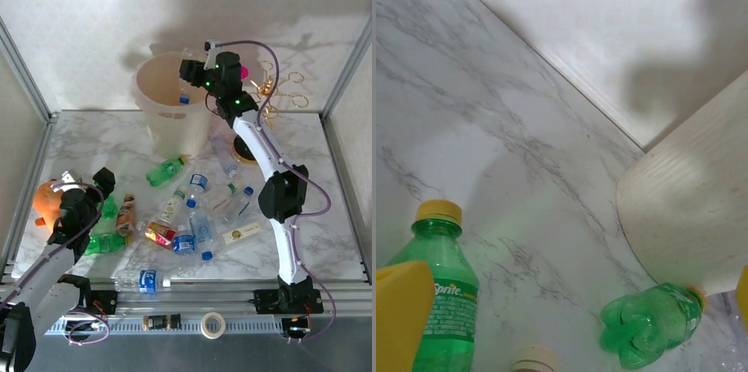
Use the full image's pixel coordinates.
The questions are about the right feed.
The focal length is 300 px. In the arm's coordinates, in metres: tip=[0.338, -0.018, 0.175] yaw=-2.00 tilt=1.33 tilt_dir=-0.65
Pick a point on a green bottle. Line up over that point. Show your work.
Green bottle: pixel (652, 321)
Where the gripper would land: (451, 342)
Error right in the image ≈ 0.172 m
Error up in the image ≈ 0.049 m
Image right, in the arm's axes = (cos(yaw), sin(yaw)) = (cos(-2.00), sin(-2.00)) = (-0.416, -0.909)
Image up, in the arm's axes = (-sin(yaw), cos(yaw)) = (0.909, -0.416)
Move = error right * image right + error up * image up = 0.172 * (-0.416, -0.909) + 0.049 * (0.909, -0.416) = (-0.027, -0.177) m
Target = tip + move = (0.338, -0.018) + (-0.027, -0.177) = (0.311, -0.195) m
Distance to move = sqrt((-0.027)^2 + (-0.177)^2) = 0.179 m
Lined up already (within 0.02 m)? 0.179 >= 0.02, so no
